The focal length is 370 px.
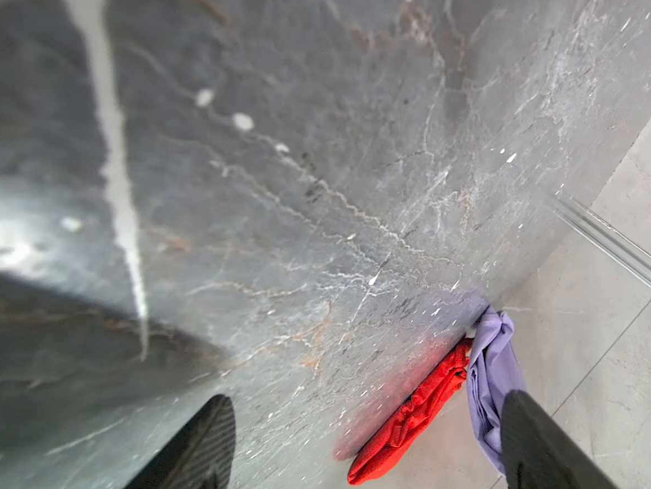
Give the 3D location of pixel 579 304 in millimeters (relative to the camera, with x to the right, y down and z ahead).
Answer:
(504, 111, 696)

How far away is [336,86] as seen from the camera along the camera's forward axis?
63mm

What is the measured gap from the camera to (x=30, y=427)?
0.243 feet

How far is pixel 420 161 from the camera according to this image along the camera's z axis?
10.0 cm

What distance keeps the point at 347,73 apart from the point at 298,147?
0.050ft

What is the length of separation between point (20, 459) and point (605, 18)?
0.195 meters

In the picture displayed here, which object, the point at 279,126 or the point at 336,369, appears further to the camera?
the point at 336,369

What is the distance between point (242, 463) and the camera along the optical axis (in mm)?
176

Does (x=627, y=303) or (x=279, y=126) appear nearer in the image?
(x=279, y=126)

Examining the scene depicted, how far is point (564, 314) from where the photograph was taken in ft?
2.306

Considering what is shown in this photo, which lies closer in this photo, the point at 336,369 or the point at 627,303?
the point at 336,369

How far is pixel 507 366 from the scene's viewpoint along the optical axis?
49.3 cm

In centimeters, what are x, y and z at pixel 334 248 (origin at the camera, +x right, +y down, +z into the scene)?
(0.3, 0.0, 10.1)

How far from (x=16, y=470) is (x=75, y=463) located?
0.040 ft

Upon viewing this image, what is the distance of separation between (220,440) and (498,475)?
760mm

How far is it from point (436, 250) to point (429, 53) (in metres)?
0.103

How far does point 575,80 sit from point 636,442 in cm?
75.1

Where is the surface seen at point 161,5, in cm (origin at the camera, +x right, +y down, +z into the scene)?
(-1.8, -2.4, 4.1)

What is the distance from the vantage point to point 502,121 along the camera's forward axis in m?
0.118

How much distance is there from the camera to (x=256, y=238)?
0.255 ft

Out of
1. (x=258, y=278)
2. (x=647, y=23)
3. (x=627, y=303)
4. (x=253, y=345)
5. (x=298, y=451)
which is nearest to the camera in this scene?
(x=258, y=278)

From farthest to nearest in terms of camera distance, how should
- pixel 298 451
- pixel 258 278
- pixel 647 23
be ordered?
pixel 298 451, pixel 647 23, pixel 258 278

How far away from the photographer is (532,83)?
0.370 feet
